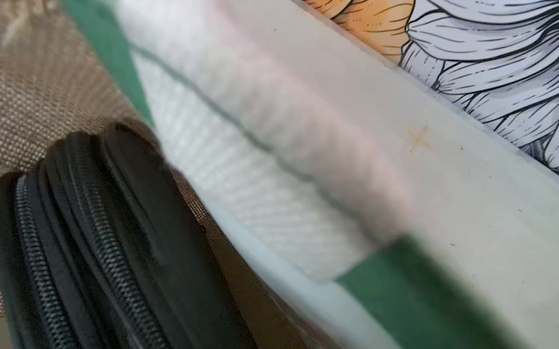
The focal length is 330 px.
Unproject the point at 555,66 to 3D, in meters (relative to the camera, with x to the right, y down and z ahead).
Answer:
(0.228, -0.081, 0.300)

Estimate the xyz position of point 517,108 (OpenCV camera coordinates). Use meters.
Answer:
(0.227, -0.057, 0.339)

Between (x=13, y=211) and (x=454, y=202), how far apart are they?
13.25 inches

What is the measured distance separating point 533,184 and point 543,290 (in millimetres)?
99

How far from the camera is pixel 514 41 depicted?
12.02 inches

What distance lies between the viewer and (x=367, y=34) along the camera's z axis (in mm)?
384

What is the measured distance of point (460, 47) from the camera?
337mm

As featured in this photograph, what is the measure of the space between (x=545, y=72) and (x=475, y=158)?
8.3cm

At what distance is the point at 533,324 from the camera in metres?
0.285

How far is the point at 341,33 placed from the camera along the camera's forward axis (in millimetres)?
395

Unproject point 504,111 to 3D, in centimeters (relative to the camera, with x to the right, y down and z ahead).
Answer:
(22.0, -5.6, 34.8)

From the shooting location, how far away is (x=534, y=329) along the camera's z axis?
283 millimetres

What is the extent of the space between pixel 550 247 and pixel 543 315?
0.062 m

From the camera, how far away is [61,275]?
0.099 m

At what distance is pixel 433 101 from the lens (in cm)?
37.2

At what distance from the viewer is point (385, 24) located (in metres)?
0.366

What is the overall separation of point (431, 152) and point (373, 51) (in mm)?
125

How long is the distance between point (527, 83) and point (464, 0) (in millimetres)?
90
